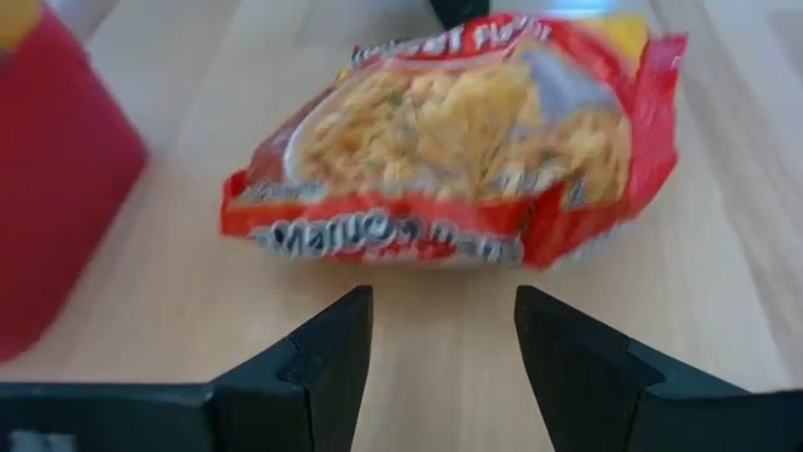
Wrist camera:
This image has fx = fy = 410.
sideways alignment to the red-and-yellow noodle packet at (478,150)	0.010m to the right
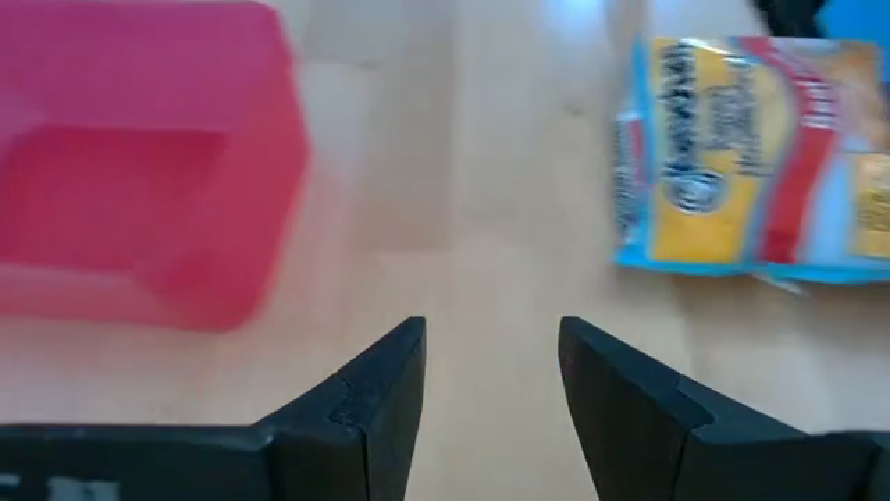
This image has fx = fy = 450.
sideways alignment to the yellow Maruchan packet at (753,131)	0.115m to the right
